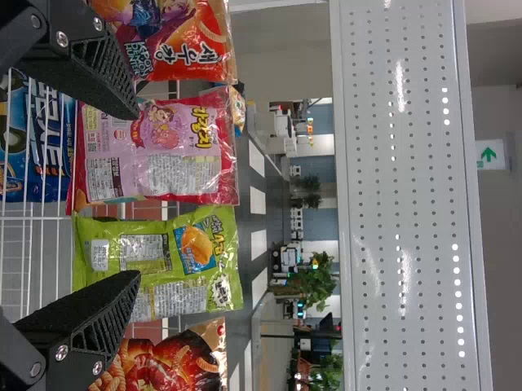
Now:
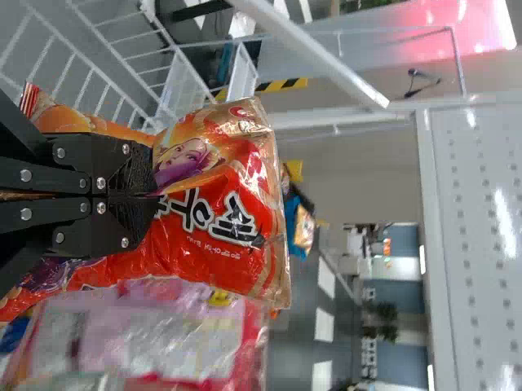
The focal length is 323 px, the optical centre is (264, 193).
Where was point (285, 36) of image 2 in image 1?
out of view
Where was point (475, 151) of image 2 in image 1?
[366, 29]
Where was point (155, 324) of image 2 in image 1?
[165, 162]
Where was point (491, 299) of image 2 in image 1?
[368, 125]
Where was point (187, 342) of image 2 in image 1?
[188, 171]
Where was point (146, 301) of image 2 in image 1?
[156, 148]
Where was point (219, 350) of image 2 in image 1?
[209, 175]
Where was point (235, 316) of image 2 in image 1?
[215, 153]
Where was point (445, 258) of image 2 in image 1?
[344, 104]
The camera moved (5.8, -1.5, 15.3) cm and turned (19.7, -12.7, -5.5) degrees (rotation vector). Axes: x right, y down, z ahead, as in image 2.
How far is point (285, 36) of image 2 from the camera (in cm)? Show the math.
Same point in image 1: out of view, so can't triangulate
Depth ≈ 30.9 cm
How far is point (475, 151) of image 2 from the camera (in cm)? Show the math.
Same point in image 1: (366, 29)
Lens distortion: small
Corrected for the turn = (366, 29) rotated by (-19.7, 12.7, 5.5) degrees = (447, 156)
Parallax in x = 447 − 475 = -28 px
Pixels from centre = 447 − 264 = 183 px
Depth = (focal length × move right − pixels from centre × move ahead) ÷ parallax = (323 × 5.8 − 183 × 15.3) ÷ (-28) = (1873.4 − 2799.9) ÷ (-28) = -926.5 ÷ (-28) = 33.1 cm
